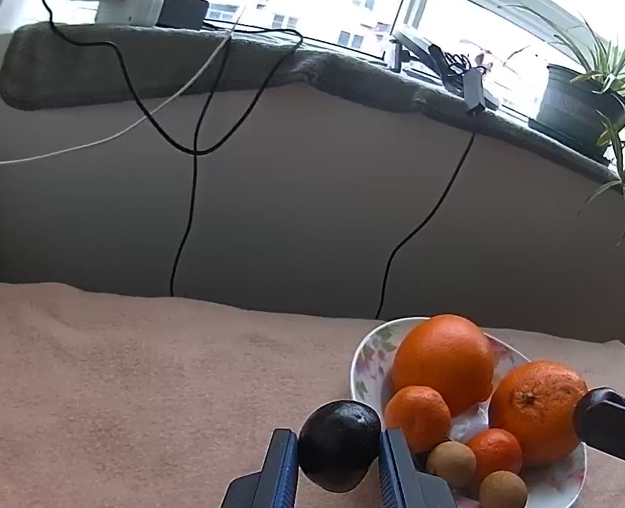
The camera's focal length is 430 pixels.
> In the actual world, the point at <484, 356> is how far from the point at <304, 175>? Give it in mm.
258 millimetres
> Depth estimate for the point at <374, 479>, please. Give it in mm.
216 millimetres
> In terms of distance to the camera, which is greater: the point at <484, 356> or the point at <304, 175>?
the point at <304, 175>
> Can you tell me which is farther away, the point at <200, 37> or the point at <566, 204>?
the point at <566, 204>
